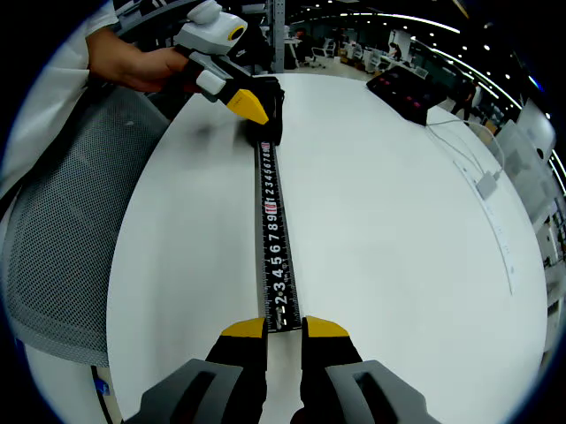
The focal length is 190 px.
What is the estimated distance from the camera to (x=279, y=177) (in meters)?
0.199

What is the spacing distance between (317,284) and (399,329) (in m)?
0.085

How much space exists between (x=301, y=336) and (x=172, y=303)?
0.357 feet

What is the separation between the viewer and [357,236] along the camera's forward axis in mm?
161

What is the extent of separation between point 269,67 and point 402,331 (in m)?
1.300

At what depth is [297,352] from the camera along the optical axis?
11.5 centimetres

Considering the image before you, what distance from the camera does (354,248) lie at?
6.10 inches

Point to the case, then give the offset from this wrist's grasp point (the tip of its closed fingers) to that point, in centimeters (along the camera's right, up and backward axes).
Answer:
(270, 114), offset (-2.3, 20.1, -8.2)

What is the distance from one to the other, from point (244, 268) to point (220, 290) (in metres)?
0.027

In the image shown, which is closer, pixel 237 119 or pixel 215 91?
pixel 215 91

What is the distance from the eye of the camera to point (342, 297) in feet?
0.444

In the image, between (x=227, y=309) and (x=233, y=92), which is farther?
(x=233, y=92)

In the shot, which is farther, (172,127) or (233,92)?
(172,127)

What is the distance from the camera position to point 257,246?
0.514ft

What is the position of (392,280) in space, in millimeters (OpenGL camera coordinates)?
(94, -49, -140)

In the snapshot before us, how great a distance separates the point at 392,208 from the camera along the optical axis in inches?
6.91

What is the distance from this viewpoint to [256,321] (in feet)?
0.312

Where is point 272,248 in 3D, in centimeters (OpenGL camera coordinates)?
(-1.0, -1.9, -14.9)
